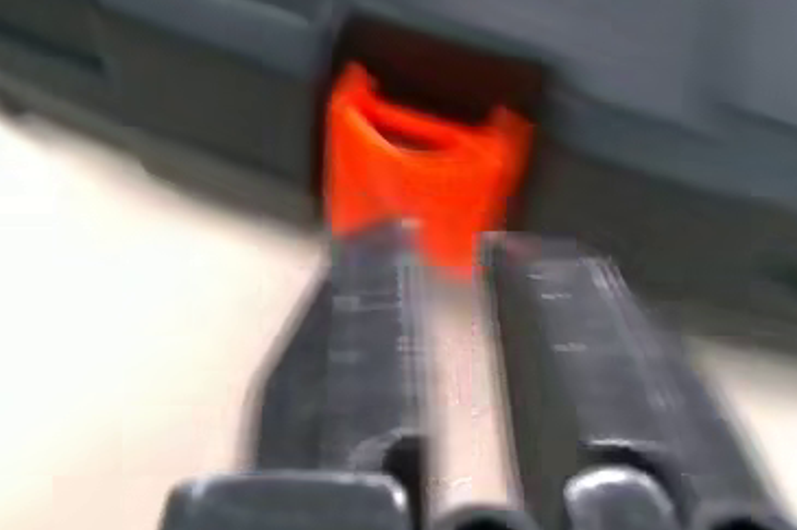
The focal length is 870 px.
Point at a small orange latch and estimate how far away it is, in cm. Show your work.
Location: (433, 171)
Edges: (325, 139), (508, 199)
Apparent size = √((508 - 325)² + (199 - 139)²) = 193 px
Real size ≈ 3.0 cm
Depth = focal length × real size / apparent size = 870 × 3.0 / 193 = 13.5 cm
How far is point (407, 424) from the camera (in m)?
0.069
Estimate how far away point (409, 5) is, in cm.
12.9
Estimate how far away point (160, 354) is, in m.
0.167
